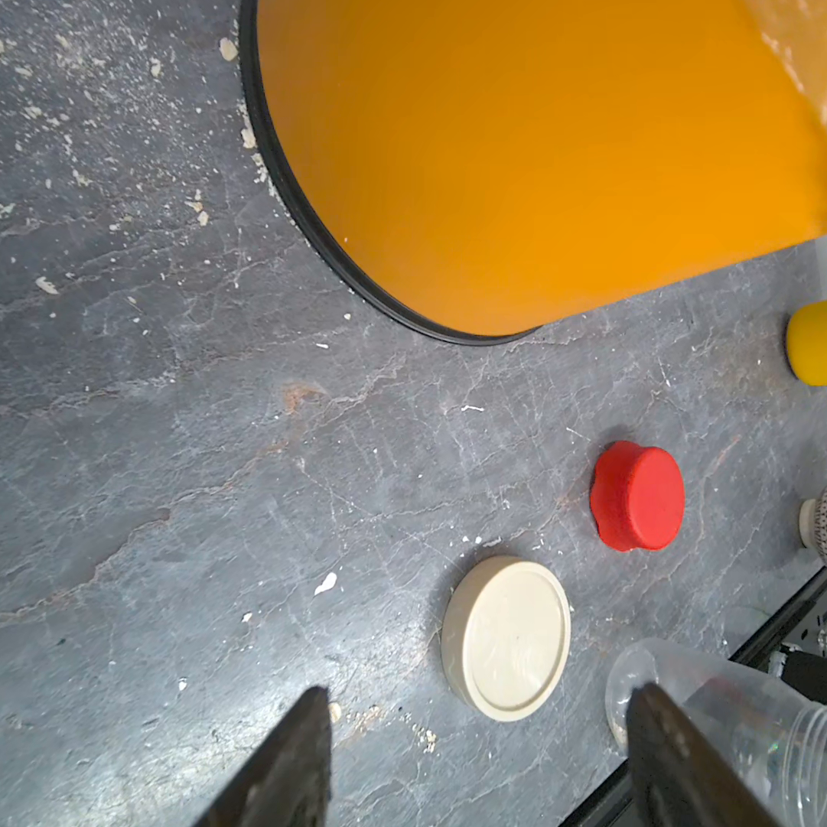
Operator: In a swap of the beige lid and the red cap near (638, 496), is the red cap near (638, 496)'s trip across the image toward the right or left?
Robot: left
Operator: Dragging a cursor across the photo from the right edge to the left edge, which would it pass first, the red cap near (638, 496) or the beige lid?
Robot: the red cap
